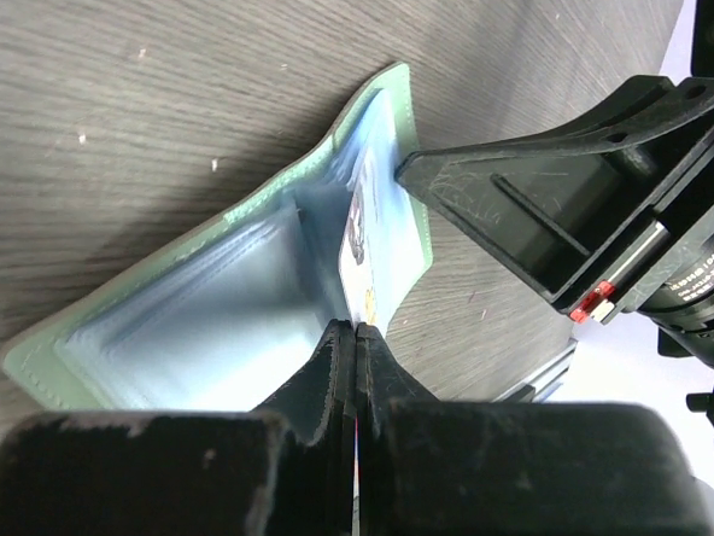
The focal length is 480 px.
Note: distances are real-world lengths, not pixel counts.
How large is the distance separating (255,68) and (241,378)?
0.316 ft

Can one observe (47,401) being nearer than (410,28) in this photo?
Yes

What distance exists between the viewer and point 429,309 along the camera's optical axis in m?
0.265

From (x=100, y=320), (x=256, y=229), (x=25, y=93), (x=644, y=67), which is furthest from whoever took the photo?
(x=644, y=67)

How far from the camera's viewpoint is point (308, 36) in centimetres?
14.3

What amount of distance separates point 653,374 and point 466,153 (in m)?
0.594

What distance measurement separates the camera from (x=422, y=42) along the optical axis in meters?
0.188

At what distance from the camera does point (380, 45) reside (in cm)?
16.9

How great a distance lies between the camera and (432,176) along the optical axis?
17.7 centimetres

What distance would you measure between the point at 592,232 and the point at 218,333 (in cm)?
14.6

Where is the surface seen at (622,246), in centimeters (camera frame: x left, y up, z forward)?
(-10.2, 0.8, 18.0)

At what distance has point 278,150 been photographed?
0.148 metres

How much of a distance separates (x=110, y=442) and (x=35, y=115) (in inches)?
3.56

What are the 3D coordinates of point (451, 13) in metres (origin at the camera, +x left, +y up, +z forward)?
(-0.040, 0.106, 0.197)

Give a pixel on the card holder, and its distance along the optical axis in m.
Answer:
[159, 316], 0.129 m

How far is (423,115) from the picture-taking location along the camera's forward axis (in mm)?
203

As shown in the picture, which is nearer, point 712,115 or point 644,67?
point 712,115

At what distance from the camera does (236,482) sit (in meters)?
0.031
